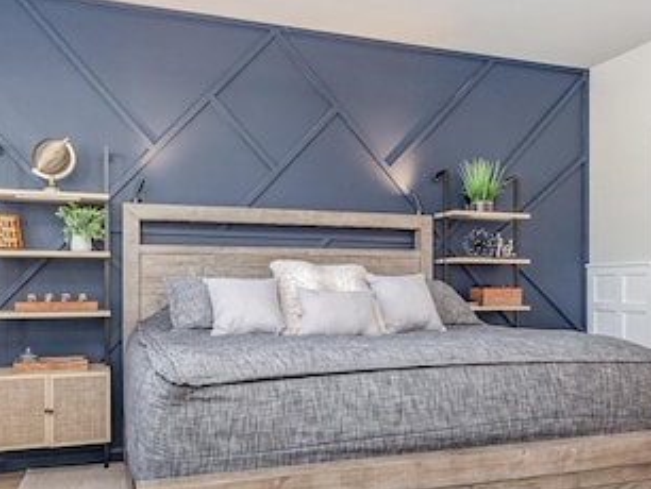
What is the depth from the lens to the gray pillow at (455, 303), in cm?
384.2
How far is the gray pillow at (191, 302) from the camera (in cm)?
333.2
